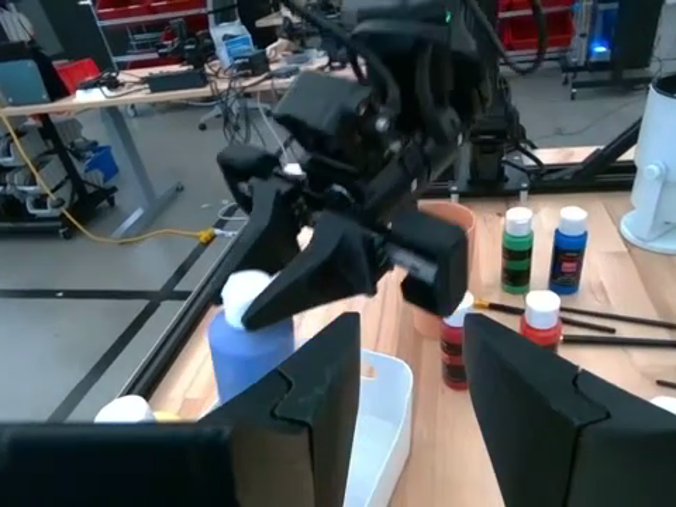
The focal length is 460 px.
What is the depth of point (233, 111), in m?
3.631
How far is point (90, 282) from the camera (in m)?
2.300
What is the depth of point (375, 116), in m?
0.247
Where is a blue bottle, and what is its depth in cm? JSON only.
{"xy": [248, 351], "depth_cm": 25.8}
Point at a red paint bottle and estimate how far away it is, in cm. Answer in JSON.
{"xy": [540, 326], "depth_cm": 37.5}
